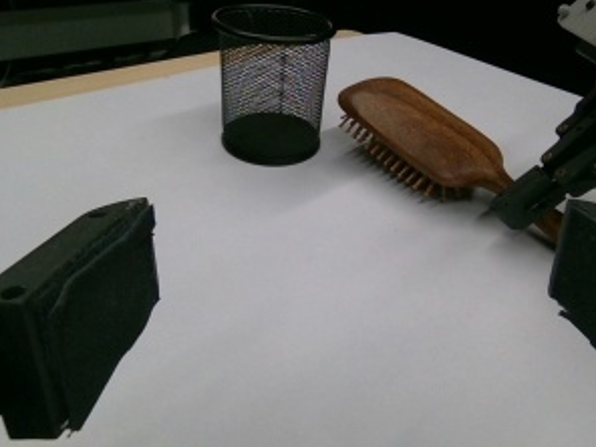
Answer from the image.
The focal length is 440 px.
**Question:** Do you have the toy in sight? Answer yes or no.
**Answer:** no

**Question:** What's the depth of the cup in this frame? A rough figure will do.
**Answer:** 31 cm

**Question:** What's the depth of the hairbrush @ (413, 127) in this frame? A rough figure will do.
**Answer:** 32 cm

